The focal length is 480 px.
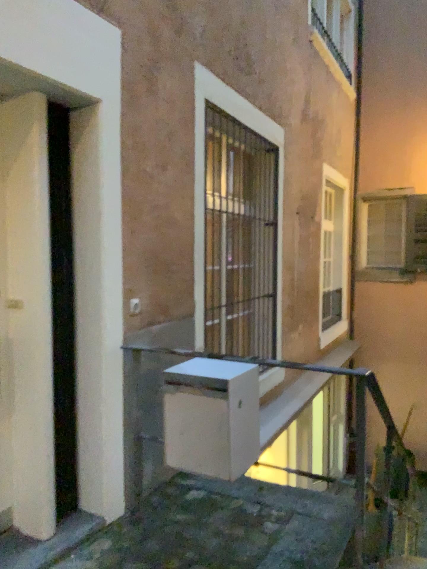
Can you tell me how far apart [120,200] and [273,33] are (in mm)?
2899

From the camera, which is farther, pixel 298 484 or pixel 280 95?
pixel 280 95

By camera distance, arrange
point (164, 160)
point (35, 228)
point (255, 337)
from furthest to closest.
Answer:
point (255, 337) → point (164, 160) → point (35, 228)

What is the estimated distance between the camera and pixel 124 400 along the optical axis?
8.09 feet

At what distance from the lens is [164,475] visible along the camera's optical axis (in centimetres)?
281

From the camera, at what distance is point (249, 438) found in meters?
1.93

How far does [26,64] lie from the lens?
6.04ft

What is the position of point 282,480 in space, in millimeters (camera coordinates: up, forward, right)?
(-1223, 2891, 423)

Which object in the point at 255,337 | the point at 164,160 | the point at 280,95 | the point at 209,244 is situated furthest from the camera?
the point at 280,95

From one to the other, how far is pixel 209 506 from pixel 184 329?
104cm

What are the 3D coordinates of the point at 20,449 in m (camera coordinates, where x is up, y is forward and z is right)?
(-0.77, 2.16, -0.87)

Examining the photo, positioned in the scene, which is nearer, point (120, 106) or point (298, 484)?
point (120, 106)

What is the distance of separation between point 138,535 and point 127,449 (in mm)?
409

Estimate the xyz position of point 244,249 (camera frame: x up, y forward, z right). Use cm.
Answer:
(24, 387, 26)

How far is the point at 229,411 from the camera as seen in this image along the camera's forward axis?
183 centimetres

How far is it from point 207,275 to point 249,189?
1033 mm

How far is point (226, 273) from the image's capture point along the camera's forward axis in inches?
141

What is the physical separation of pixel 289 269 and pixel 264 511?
278 cm

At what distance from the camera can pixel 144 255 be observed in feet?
8.58

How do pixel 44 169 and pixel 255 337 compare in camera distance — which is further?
pixel 255 337

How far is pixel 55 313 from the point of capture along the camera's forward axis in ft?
7.17

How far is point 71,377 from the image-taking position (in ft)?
7.78

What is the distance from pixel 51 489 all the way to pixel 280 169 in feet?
11.2
